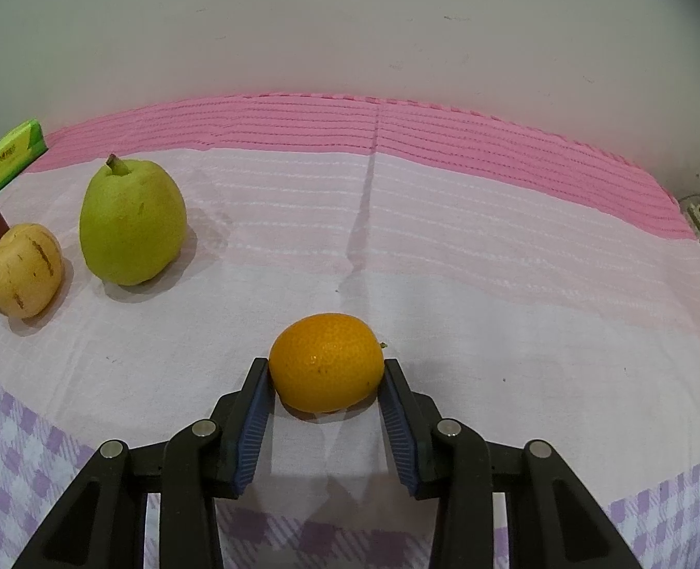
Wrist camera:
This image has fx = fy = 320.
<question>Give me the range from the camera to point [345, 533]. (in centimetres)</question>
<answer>8.6 cm.</answer>
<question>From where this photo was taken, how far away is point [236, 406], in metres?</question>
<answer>0.084 m.</answer>
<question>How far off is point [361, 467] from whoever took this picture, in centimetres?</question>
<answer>10.2 cm.</answer>
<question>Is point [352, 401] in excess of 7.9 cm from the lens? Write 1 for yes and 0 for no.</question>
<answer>1</answer>
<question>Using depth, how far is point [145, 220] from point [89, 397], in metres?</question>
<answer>0.089 m.</answer>
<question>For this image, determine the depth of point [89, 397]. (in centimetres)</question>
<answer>10.4 cm.</answer>
